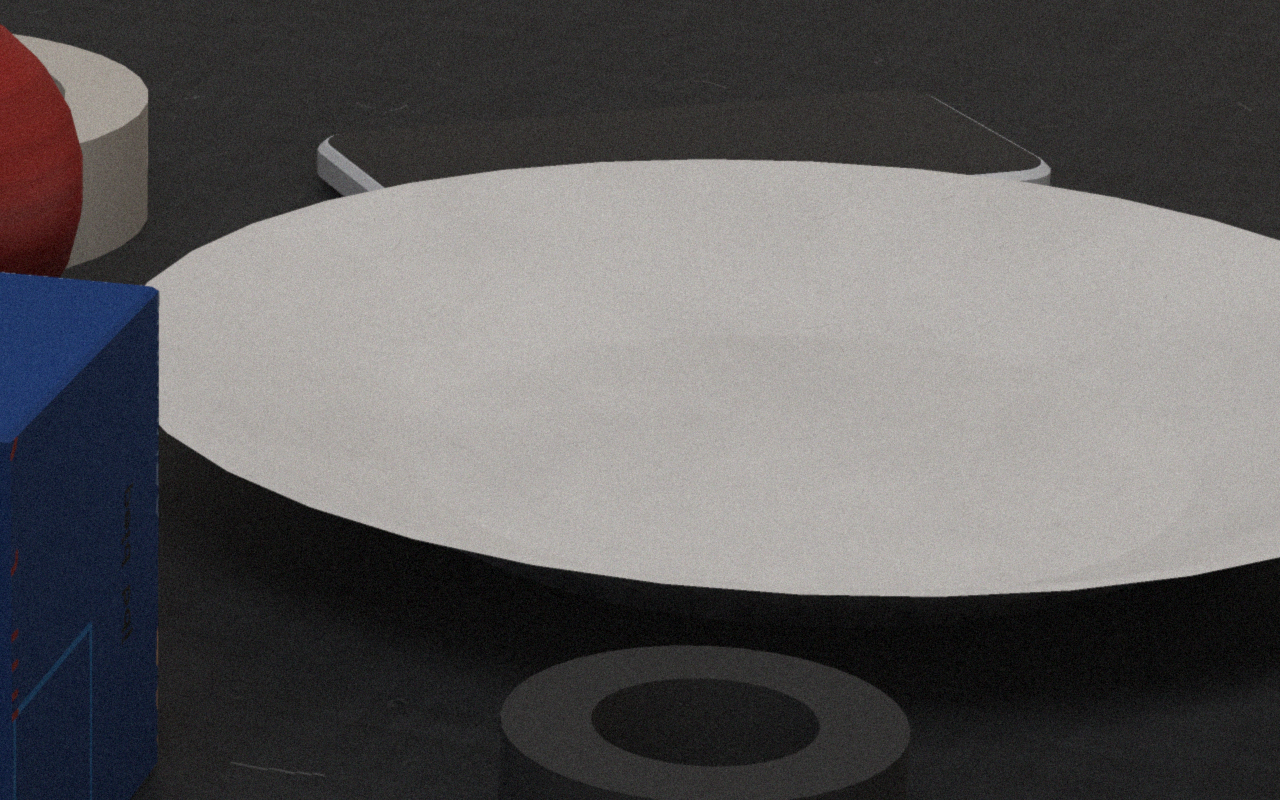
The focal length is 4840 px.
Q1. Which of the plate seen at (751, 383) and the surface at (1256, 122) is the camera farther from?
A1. the surface at (1256, 122)

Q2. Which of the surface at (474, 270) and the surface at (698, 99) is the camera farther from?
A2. the surface at (698, 99)

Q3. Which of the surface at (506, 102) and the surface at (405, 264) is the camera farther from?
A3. the surface at (506, 102)

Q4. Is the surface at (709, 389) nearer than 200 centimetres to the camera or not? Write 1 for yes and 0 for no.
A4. 1

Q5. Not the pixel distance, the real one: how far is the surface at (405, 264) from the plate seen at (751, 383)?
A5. approximately 7 centimetres

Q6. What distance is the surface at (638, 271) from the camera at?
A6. approximately 90 centimetres

